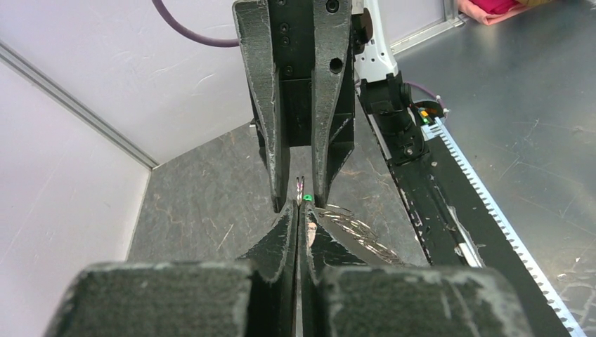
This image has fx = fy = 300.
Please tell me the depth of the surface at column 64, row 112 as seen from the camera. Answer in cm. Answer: 82.0 cm
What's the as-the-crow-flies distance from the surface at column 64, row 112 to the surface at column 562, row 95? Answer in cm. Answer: 115.1 cm
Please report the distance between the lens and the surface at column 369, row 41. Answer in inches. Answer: 19.9 in
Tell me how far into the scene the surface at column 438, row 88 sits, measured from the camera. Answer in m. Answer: 0.675 m
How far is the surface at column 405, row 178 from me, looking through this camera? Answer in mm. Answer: 578 mm
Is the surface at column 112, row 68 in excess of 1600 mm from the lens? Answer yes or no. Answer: No
